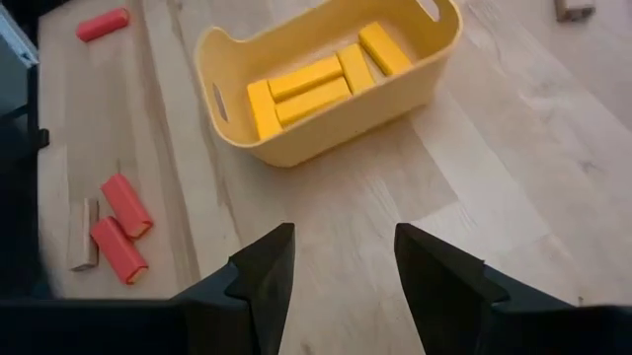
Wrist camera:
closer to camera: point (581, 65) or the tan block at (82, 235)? point (581, 65)
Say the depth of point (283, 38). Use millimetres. 321
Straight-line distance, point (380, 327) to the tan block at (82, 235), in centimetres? 30.8
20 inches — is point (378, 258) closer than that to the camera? yes
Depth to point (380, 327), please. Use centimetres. 23.8
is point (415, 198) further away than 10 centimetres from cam yes
